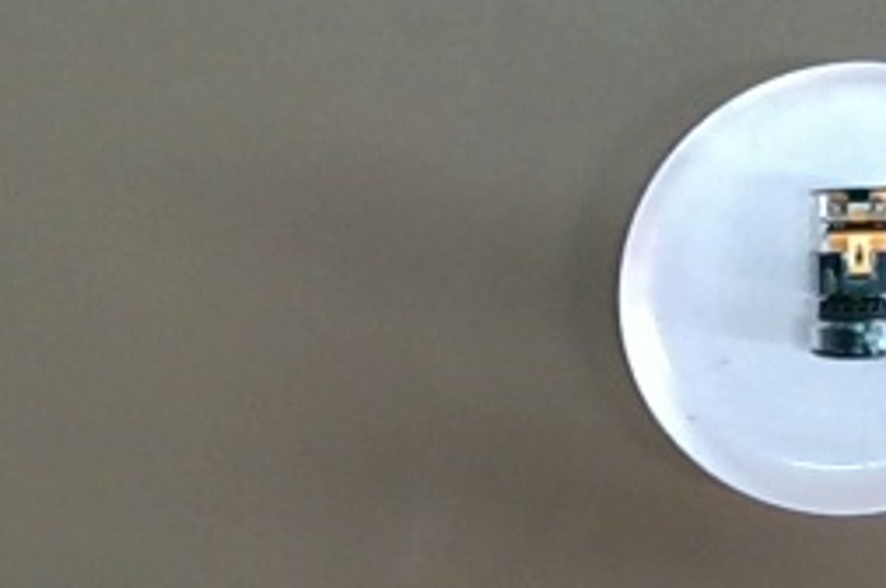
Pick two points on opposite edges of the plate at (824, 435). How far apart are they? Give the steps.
Actual span ≈ 18.5 cm
Edges: (854, 64), (854, 512)
Span in pixels = 512 − 64 = 448 px
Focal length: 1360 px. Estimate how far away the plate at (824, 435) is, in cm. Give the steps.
Distance from the camera = focal length × actual span / span in pixels = 1360 × 18.5 / 448 = 56.2 cm
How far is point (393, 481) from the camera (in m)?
0.596
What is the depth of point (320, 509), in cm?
60.2
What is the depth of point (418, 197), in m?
0.562
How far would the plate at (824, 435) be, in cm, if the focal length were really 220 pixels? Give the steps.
Distance from the camera = focal length × actual span / span in pixels = 220 × 18.5 / 448 = 9.1 cm
